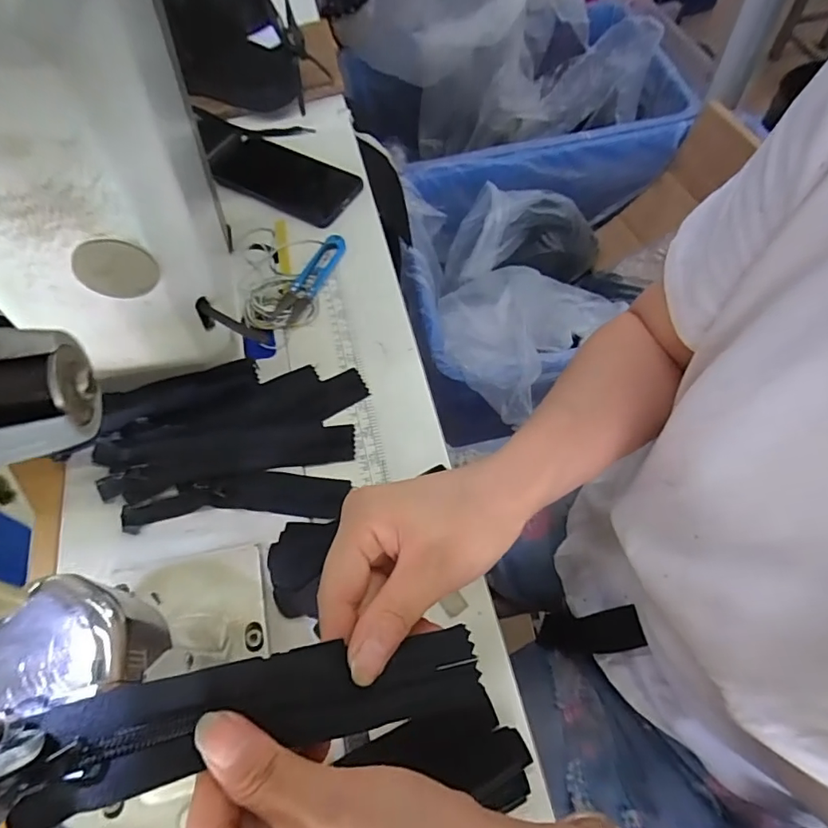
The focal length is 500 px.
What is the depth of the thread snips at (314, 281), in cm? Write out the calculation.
Edges: (342, 237), (276, 321)
Actual span: about 10.4 cm
Span in the image = sqrt((342 - 276)^2 + (321 - 237)^2) = 107 px
Depth = focal length * actual span / span in the image = 500 * 10.4 / 107 = 48.6 cm
